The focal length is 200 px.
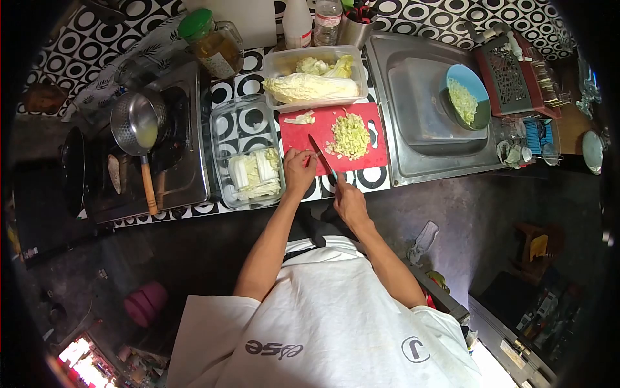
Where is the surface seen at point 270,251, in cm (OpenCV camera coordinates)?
(-8.0, 11.2, 37.4)

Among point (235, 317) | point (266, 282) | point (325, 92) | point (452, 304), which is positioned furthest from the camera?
point (452, 304)

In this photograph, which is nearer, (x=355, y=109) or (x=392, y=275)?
(x=392, y=275)

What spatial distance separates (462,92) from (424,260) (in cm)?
142.8

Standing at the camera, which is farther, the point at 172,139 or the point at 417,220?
the point at 417,220

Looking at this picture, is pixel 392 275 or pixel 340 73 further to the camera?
pixel 340 73

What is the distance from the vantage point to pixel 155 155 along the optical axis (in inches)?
14.98

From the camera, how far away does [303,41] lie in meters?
0.40

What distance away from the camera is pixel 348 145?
50.4 cm

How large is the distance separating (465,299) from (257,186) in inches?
94.72

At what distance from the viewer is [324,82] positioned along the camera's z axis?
0.39m

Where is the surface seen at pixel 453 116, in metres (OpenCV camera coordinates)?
(0.412, -0.226, 0.431)

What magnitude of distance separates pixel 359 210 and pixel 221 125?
1.407ft

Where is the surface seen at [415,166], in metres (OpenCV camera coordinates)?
(0.307, -0.083, 0.525)

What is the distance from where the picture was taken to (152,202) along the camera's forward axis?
0.39 metres

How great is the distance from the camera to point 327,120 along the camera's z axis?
1.652 feet

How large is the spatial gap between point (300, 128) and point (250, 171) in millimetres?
175

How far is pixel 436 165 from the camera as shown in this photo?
1.727ft

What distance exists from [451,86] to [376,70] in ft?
0.81

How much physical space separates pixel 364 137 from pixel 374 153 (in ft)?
0.19

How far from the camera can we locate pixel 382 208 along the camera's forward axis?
138.5cm

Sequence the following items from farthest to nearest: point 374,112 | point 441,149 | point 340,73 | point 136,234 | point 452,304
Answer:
point 136,234 > point 452,304 > point 441,149 > point 374,112 > point 340,73

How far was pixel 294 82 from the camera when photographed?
0.36m
